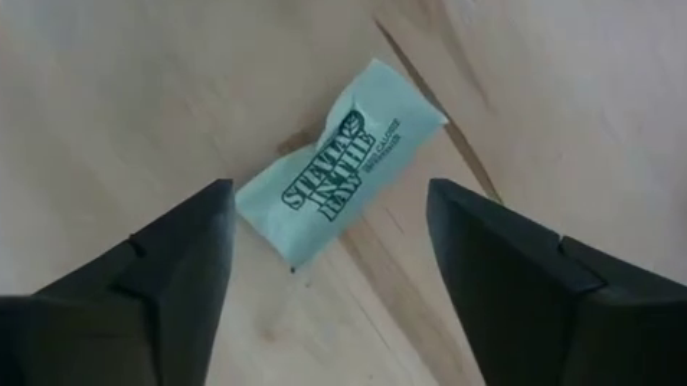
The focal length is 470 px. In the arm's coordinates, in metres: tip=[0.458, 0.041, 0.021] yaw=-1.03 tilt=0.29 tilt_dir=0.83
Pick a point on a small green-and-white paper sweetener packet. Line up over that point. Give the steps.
Small green-and-white paper sweetener packet: at (311, 192)
Spot straight below the gripper: (343, 183)
Offset right in the image ≈ -0.009 m
Offset up in the image ≈ -0.003 m
Image right, in the arm's axes = (cos(yaw), sin(yaw)) = (cos(-1.03), sin(-1.03)) = (0.515, -0.857)
Image up, in the arm's axes = (-sin(yaw), cos(yaw)) = (0.857, 0.515)
Move = offset right · image right + offset up · image up = -0.009 · (0.515, -0.857) + (-0.003) · (0.857, 0.515) = (-0.007, 0.006) m
Target = tip + move = (0.458, 0.041) + (-0.007, 0.006) = (0.451, 0.047) m
Length of the move = √((-0.007)² + 0.006²) = 0.009 m
Lined up to begin with (within 0.02 m)? 0.009 < 0.02, so yes
